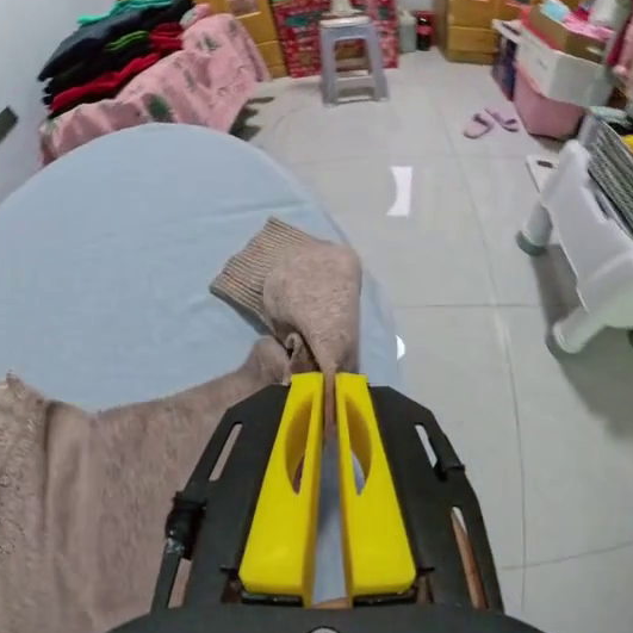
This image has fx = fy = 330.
Distance from camera to the spot at pixel [432, 330]: does it exceed 490 millimetres?
Options: Yes | No
Yes
what is distance of the spot at pixel [419, 113] to the camera
Options: 2084 millimetres | 1487 millimetres | 2922 millimetres
1487 millimetres
Where along the depth axis is the spot at pixel [42, 298], counting from the camera?
Options: 153 millimetres | 684 millimetres | 1447 millimetres | 323 millimetres
323 millimetres
Find the distance between the spot at pixel [336, 128] and the camera.
Options: 512 millimetres | 878 millimetres | 1505 millimetres
1505 millimetres
Checking: how far is the spot at pixel [466, 337] from my camera right now?
Options: 493 millimetres | 935 millimetres
935 millimetres
